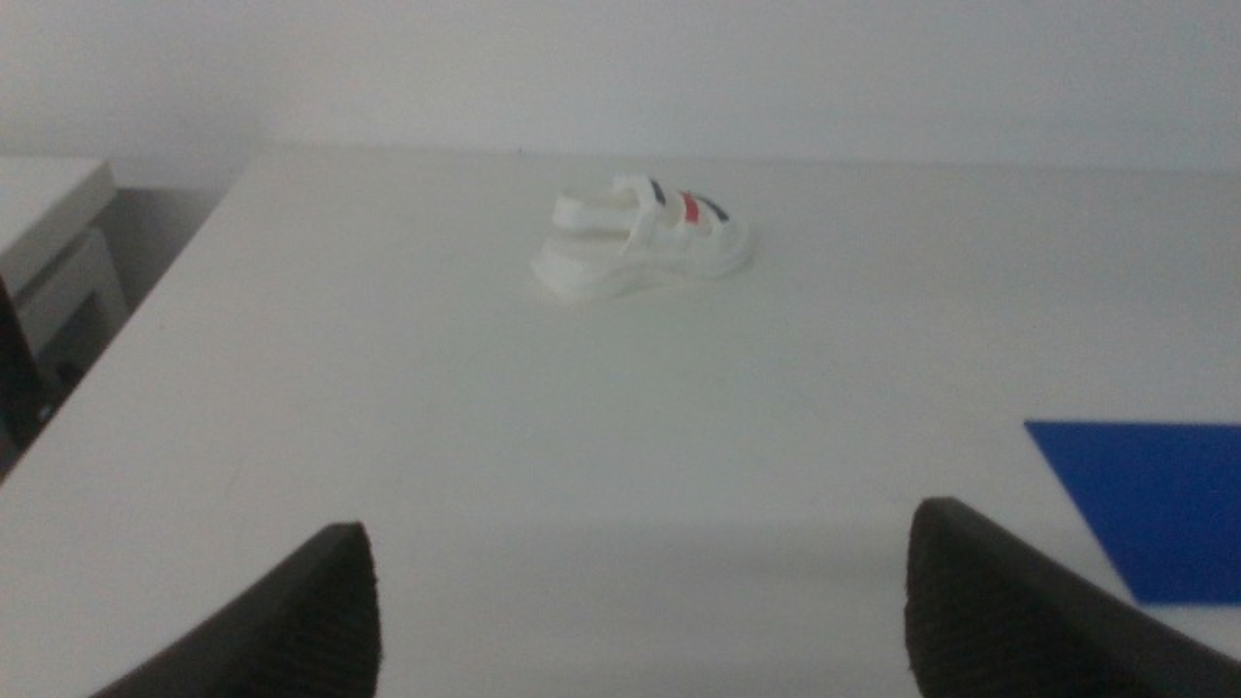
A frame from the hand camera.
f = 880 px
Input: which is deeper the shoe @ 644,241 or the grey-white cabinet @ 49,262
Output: The grey-white cabinet
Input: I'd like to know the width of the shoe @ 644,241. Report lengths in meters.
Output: 0.058 m
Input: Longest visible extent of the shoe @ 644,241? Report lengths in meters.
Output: 0.105 m
